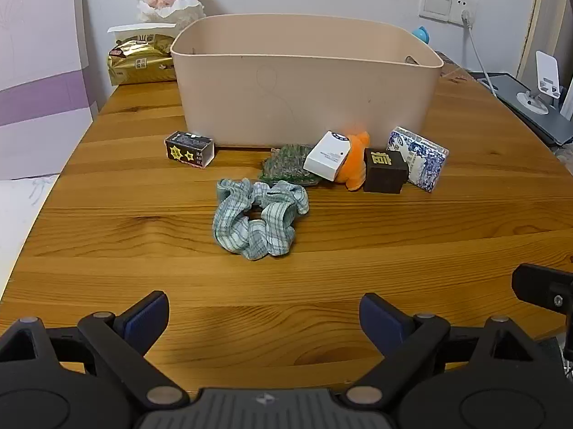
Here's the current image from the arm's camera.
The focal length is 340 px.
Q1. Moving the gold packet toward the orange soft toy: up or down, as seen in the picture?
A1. Down.

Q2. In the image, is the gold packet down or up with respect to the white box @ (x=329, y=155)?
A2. Up.

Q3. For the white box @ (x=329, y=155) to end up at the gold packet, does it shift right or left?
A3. Left.

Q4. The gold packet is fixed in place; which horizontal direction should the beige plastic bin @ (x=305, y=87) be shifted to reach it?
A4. Left.

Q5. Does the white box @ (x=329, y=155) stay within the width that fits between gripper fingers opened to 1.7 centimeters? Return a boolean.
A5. False

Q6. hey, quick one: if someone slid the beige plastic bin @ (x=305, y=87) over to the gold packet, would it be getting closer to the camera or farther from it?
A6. Farther.

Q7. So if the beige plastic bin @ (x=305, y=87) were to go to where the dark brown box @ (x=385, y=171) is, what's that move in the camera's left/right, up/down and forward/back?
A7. Right 7.5 centimeters, down 7.7 centimeters, forward 0.6 centimeters.

